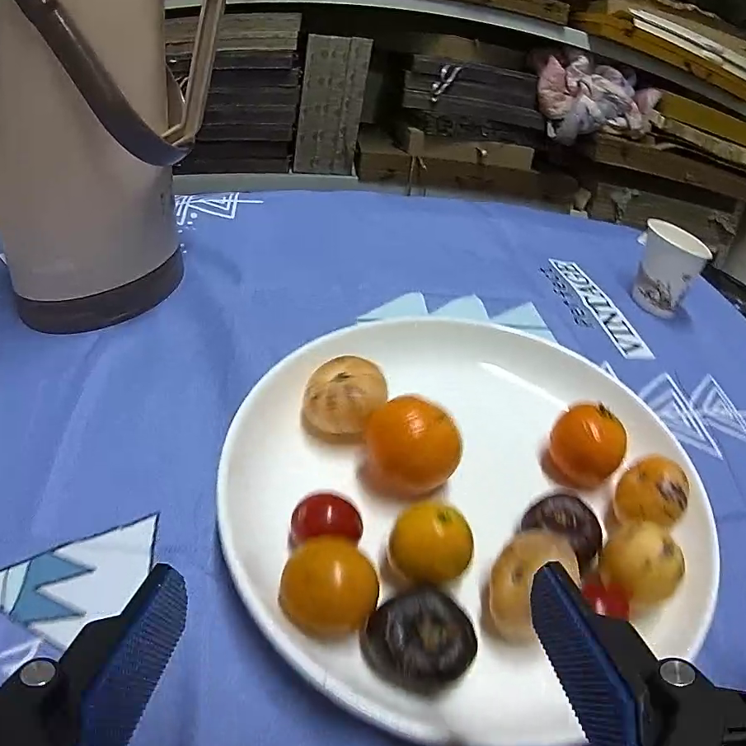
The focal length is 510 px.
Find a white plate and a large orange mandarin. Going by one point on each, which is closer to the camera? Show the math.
White plate: pixel (506, 383), depth ≈ 31.9 cm
Large orange mandarin: pixel (415, 447), depth ≈ 23.1 cm
Depths: 23.1 < 31.9
Answer: large orange mandarin
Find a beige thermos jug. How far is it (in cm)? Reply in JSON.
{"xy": [85, 115], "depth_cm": 24.1}
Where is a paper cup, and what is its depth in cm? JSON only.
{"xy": [676, 257], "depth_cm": 39.7}
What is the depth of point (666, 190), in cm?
115.9
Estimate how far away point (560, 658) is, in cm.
8.8
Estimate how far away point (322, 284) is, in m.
0.411
